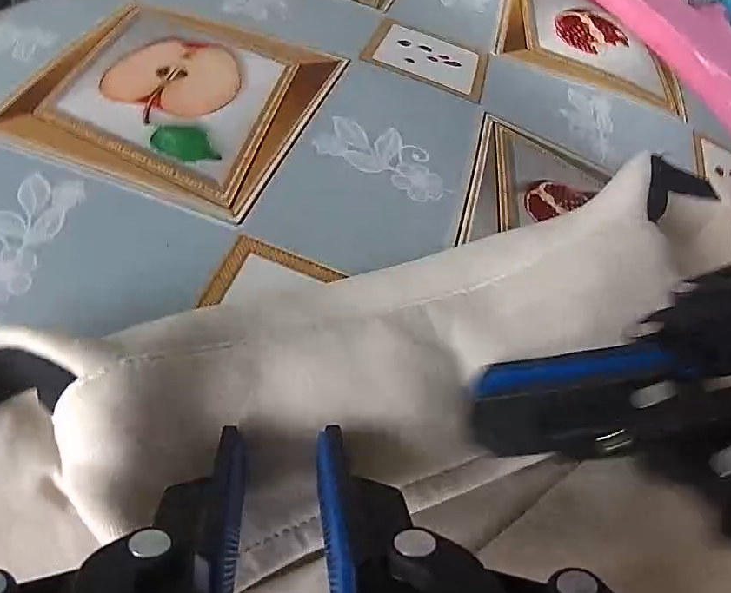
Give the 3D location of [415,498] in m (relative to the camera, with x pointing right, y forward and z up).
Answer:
(0.014, 0.127, -0.050)

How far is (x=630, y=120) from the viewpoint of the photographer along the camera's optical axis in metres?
0.293

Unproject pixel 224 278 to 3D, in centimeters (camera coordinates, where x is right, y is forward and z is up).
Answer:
(-4.5, 16.8, 0.6)

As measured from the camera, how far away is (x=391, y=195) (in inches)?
8.32

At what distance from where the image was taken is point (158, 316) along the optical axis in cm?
15.4

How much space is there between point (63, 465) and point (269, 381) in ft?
0.169

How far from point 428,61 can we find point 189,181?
0.172 meters

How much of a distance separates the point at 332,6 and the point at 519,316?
0.829 ft

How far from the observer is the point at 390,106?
0.822ft

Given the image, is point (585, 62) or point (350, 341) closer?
point (350, 341)

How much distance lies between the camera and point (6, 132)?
0.606ft

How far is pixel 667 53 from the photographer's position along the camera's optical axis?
381 millimetres

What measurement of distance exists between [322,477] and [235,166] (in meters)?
0.138

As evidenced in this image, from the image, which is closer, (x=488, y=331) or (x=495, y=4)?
(x=488, y=331)

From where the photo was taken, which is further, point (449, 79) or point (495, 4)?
point (495, 4)

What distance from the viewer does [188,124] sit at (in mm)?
210

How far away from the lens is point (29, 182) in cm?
17.2
